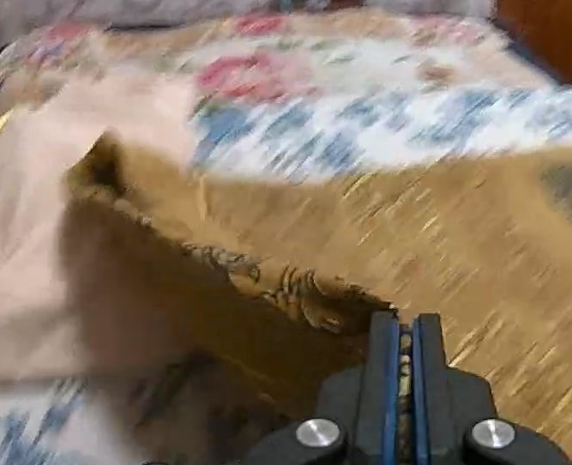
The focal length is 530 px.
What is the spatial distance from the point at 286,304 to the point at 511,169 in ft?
0.82

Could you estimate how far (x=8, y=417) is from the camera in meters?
0.21

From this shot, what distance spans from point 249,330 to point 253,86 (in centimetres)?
98.7

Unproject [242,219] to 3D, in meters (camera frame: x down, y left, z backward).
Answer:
(-0.007, 0.024, -0.286)

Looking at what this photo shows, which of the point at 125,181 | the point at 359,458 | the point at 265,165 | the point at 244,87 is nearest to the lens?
the point at 359,458

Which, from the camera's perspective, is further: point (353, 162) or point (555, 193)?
point (353, 162)

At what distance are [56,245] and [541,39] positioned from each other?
6.925ft

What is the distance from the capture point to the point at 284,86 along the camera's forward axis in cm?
108.9

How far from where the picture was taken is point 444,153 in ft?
1.21

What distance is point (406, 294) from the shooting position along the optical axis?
254mm

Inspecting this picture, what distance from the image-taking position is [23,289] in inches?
9.33

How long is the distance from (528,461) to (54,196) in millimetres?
276

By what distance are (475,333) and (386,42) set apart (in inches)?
47.94

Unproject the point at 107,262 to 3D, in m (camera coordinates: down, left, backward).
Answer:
(0.015, 0.084, -0.238)

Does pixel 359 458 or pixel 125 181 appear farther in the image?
pixel 125 181

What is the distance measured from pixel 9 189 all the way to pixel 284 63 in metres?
0.98

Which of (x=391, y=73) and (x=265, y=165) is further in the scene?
(x=391, y=73)

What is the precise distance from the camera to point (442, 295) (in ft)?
0.83

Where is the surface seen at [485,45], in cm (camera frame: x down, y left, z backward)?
(-52.3, -54.2, -133.0)

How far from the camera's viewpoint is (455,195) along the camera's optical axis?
31.8 centimetres

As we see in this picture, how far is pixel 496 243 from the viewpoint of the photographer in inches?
11.18

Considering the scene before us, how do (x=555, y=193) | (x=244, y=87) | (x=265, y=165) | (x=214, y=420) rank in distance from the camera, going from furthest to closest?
(x=244, y=87)
(x=265, y=165)
(x=555, y=193)
(x=214, y=420)

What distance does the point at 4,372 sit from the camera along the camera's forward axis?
0.22 meters
